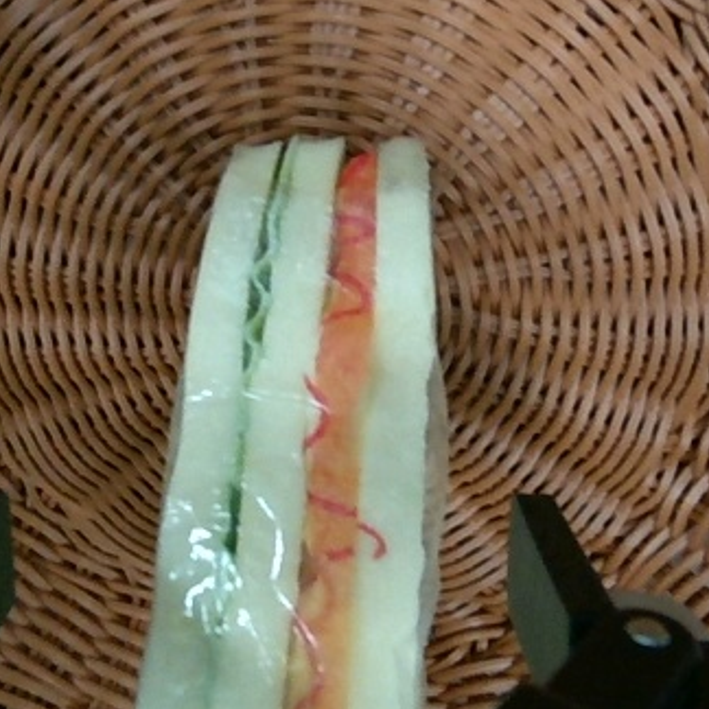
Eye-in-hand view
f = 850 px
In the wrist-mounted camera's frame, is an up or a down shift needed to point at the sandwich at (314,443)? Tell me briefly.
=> Needs to go up.
